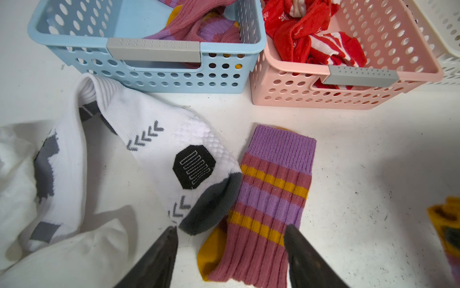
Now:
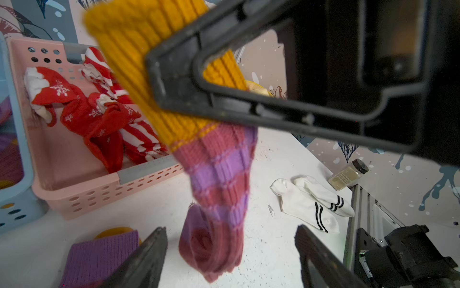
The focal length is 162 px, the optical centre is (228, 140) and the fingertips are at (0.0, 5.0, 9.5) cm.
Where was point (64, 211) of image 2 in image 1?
[260, 93]
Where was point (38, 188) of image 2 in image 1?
[269, 53]
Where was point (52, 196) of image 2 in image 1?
[277, 65]
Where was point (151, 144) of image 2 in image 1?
[343, 57]
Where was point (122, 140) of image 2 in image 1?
[310, 47]
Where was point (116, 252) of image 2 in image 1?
[295, 149]
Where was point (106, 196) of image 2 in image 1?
[292, 96]
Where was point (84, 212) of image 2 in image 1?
[268, 104]
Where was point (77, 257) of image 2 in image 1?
[261, 136]
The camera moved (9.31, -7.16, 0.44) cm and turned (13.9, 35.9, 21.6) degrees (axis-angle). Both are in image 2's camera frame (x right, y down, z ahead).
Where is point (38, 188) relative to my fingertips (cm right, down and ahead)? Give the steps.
Same point in image 1: (269, 53)
Lens distortion: small
Corrected for the turn = (269, 53) rotated by (-13.9, -35.9, -21.6) degrees = (138, 104)
Disparity in x = 138 - 38 = 100 px
Pixels from centre = 138 - 228 = -90 px
Depth = (focal length · move right - pixels from centre · move ahead) / disparity = (162 · 9.31 - (-90) · 0.44) / 100 = (1508.22 - (-39.6)) / 100 = 1547.82 / 100 = 15.5 cm
Right of the camera ≈ -18.3 cm
Down from the camera ≈ 4.3 cm
From the fingertips = (right, down, depth) - fingertips = (-18.3, 4.3, 15.5) - (0.0, 5.0, 9.5) = (-18.3, -0.7, 6.0) cm
Between the fingers? no
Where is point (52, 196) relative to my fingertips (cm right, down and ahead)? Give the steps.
Same point in image 1: (277, 65)
Lens distortion: small
Corrected for the turn = (277, 65) rotated by (-13.9, -35.9, -21.6) degrees = (150, 113)
Disparity in x = 150 - 52 = 98 px
Pixels from centre = 150 - 228 = -78 px
Depth = (focal length · move right - pixels from centre · move ahead) / disparity = (162 · 9.31 - (-78) · 0.44) / 98 = (1508.22 - (-34.32)) / 98 = 1542.54 / 98 = 15.7 cm
Right of the camera ≈ -17.2 cm
Down from the camera ≈ 5.1 cm
From the fingertips = (right, down, depth) - fingertips = (-17.2, 5.1, 15.7) - (0.0, 5.0, 9.5) = (-17.2, 0.1, 6.2) cm
Between the fingers? no
